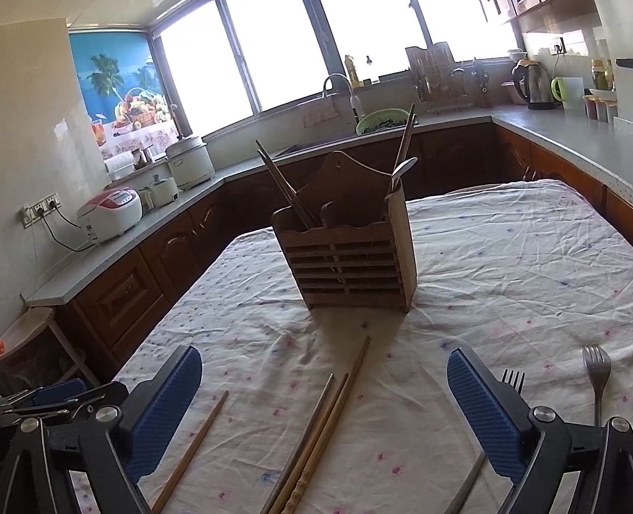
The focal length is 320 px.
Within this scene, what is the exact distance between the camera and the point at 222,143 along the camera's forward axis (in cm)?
221.9

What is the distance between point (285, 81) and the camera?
2037 mm

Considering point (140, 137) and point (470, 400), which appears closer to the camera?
point (470, 400)

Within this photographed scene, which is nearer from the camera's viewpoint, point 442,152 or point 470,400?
point 470,400

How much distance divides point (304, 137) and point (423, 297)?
1.847 meters

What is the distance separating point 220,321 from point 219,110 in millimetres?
2284

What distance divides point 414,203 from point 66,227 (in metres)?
1.592

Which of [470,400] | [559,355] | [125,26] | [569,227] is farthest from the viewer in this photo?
[125,26]

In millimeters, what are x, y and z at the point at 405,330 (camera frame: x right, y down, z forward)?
(98, 81, 330)

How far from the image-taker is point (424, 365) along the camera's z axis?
27.7cm

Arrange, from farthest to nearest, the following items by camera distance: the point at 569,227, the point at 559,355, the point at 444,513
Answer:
the point at 569,227, the point at 559,355, the point at 444,513

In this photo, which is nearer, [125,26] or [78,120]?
[78,120]

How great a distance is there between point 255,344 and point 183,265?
1.106m

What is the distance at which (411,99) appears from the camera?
5.440 feet

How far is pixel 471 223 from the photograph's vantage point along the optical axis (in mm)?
490

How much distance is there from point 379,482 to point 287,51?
239.8 centimetres

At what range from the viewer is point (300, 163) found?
1.534 m

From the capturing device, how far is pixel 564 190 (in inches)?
18.56

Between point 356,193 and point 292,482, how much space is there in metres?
0.315

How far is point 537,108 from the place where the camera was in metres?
1.074

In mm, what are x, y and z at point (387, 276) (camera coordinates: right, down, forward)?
(79, 22, 345)

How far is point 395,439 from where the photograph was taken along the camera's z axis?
220 millimetres

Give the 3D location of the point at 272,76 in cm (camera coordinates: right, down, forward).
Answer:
(-32.9, -132.6, 203.8)
